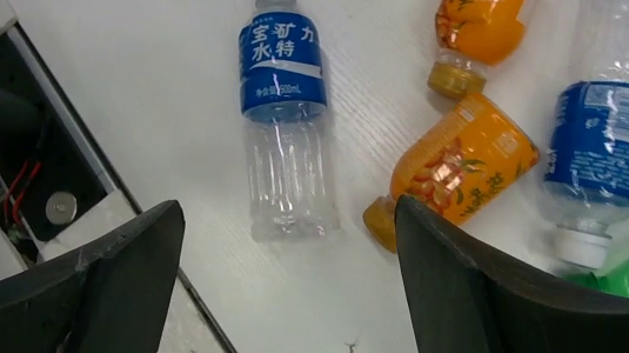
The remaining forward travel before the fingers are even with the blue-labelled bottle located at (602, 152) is 0.096 meters.
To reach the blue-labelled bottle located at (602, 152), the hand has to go right.
